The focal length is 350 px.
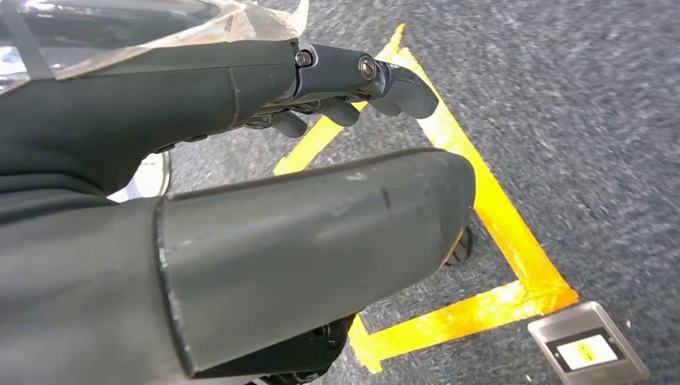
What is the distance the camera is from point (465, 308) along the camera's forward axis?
658 millimetres

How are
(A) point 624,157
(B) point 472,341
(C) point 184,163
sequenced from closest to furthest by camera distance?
1. (A) point 624,157
2. (B) point 472,341
3. (C) point 184,163

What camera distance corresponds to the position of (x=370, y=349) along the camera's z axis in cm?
83.4

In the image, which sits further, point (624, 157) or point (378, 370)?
point (378, 370)

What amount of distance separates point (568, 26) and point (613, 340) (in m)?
0.464

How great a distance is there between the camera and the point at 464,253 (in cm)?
63.8

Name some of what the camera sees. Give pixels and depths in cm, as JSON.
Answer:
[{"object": "metal floor socket", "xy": [588, 353], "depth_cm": 52.7}]

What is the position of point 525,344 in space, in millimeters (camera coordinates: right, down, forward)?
(318, 256, 590)

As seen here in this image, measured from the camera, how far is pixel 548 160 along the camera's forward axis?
1.765 feet

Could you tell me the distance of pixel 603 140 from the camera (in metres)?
0.490

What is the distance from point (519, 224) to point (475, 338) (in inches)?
9.34

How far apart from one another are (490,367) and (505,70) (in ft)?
1.730

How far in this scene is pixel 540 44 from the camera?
1.716 ft

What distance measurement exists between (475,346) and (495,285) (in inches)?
5.15

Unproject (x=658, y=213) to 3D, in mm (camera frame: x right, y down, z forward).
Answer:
(429, 25, 463)

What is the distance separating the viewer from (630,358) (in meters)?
0.499

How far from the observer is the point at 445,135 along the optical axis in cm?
64.2
